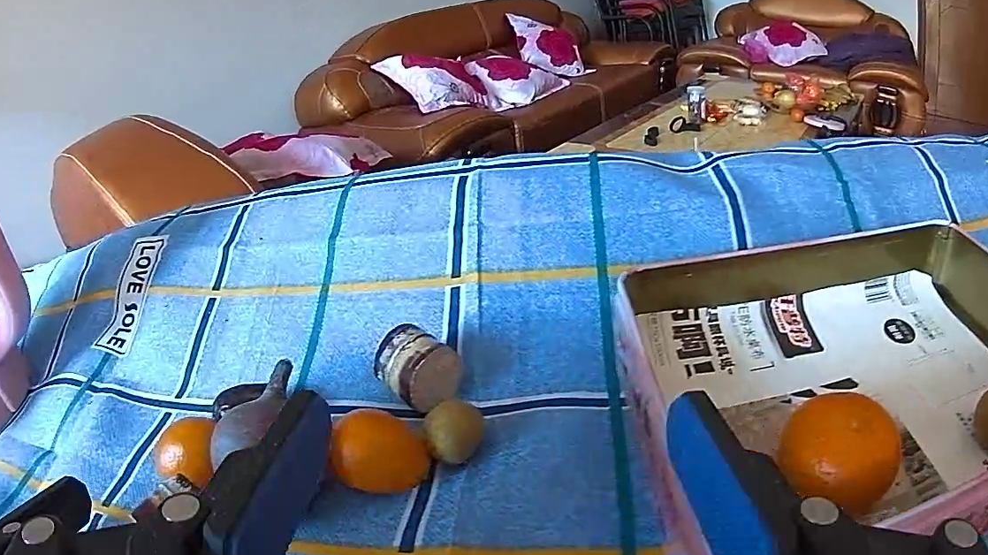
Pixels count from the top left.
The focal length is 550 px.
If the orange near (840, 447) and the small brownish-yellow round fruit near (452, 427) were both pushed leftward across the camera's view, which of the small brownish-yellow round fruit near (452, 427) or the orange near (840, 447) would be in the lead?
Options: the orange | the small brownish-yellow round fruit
the small brownish-yellow round fruit
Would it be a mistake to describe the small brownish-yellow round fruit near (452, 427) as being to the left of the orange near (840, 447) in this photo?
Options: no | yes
no
